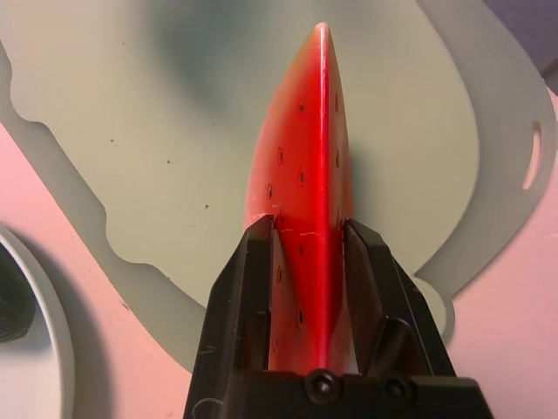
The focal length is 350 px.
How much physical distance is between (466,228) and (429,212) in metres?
0.02

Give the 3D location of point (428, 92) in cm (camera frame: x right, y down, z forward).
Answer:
(6.6, -5.2, 15.0)

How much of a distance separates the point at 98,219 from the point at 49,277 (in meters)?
0.05

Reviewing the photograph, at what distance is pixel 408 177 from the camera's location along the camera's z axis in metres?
0.15

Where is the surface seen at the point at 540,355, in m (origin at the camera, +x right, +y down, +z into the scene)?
(0.109, 0.060, 0.142)

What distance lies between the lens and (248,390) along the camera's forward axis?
0.192ft

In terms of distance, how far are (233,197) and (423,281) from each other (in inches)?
3.82

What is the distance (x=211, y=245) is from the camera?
0.18 metres

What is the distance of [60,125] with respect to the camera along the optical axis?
19.5 centimetres

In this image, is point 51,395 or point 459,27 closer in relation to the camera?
point 459,27

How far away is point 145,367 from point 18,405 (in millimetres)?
83

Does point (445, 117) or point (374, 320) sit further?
point (445, 117)

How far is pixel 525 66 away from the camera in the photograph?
5.71 inches

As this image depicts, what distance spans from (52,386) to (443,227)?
0.723ft

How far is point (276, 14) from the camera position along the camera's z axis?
6.71 inches

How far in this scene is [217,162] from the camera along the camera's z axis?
0.577ft

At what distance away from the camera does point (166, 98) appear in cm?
18.2

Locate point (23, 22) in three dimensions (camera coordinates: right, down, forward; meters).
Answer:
(-0.150, -0.112, 0.203)

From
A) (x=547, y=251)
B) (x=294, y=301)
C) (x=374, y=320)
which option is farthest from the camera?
(x=547, y=251)

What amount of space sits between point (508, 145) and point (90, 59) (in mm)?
217

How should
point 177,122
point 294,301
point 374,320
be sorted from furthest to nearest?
point 177,122 > point 294,301 > point 374,320

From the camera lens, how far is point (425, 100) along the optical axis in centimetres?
15.0

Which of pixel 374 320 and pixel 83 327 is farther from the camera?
pixel 83 327
